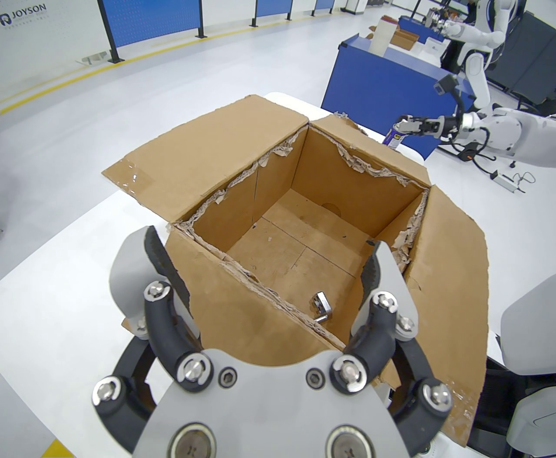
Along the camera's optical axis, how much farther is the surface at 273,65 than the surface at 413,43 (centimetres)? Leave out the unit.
94
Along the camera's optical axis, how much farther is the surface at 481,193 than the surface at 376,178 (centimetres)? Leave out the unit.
147
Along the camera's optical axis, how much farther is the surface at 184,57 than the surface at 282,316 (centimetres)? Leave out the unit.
231
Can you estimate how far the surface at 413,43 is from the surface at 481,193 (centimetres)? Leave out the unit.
156
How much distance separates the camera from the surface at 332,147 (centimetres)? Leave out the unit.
37
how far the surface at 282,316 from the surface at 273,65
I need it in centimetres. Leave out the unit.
348
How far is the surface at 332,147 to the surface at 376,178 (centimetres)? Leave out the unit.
10
